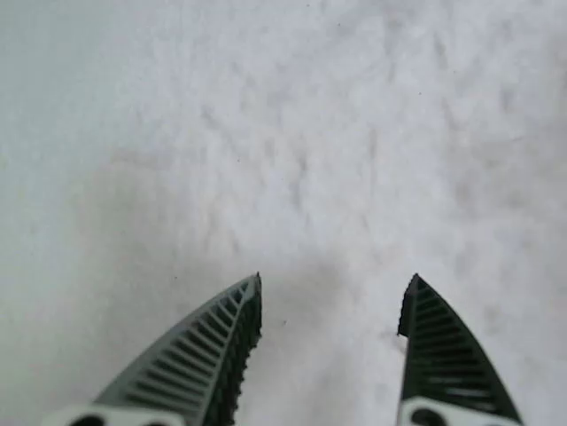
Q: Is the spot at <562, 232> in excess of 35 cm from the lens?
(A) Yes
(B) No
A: B
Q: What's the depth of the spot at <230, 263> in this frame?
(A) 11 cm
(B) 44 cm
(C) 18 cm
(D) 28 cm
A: C
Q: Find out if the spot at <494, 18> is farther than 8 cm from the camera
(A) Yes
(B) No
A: A
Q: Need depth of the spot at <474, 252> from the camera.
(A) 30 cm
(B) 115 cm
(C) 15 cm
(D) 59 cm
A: C
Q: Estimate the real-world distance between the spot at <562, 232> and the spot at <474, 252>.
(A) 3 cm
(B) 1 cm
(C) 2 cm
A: A
